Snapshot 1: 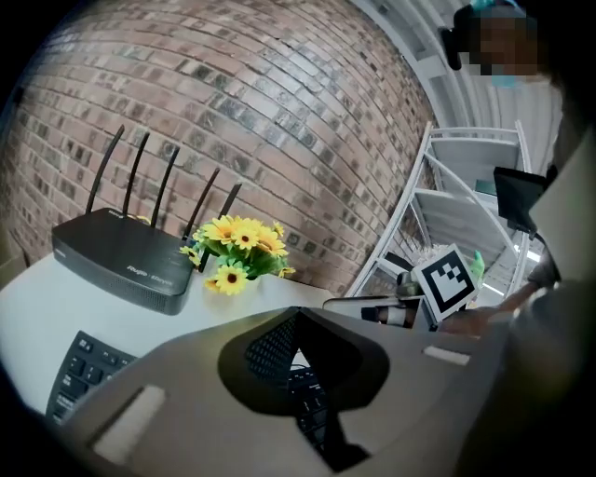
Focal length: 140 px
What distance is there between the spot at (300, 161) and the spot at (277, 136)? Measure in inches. About 3.9 inches.
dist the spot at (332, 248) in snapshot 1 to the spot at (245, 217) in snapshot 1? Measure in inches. roughly 14.1 inches
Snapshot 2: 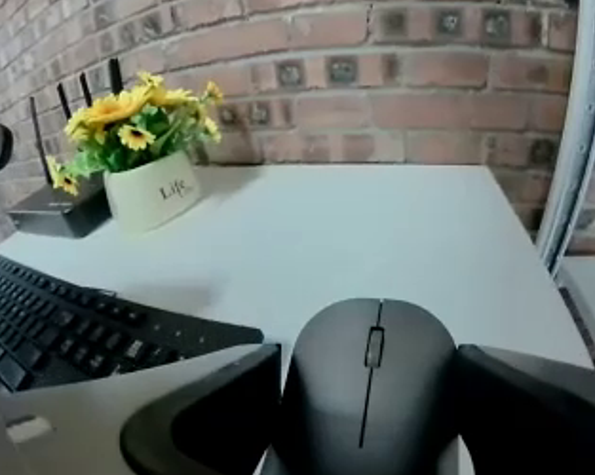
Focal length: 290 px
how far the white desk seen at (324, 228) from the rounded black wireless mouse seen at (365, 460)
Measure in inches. Just about 9.6 inches.
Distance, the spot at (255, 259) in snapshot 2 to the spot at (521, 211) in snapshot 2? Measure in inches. My estimate is 16.5 inches.
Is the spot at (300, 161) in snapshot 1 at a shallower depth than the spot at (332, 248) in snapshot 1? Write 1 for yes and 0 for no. 1
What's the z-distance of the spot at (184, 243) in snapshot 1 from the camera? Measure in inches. 10.3 inches from the camera.
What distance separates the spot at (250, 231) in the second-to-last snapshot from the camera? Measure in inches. It's roughly 8.0 inches from the lens.
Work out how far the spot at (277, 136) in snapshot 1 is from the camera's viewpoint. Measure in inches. I'd say 13.9 inches.
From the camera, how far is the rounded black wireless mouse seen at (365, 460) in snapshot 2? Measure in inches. Estimated at 2.7 inches.
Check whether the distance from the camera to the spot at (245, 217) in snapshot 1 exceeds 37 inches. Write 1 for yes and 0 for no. 0
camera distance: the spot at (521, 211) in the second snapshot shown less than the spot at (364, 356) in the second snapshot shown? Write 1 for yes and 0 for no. 0
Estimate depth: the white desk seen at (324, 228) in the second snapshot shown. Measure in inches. Depth: 11.8 inches.
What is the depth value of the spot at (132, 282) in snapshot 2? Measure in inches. Looks like 11.0 inches.
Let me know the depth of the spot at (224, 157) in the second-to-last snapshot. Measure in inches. Its depth is about 12.6 inches.
